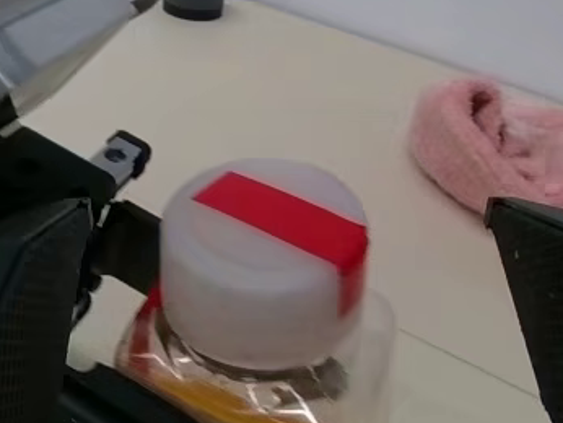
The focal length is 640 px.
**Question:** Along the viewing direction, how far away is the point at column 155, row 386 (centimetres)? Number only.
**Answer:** 13.7

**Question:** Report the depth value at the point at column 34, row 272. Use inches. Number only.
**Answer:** 3.0

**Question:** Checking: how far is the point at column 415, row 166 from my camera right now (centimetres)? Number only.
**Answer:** 49.1

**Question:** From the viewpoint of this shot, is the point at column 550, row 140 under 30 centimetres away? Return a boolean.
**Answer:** False

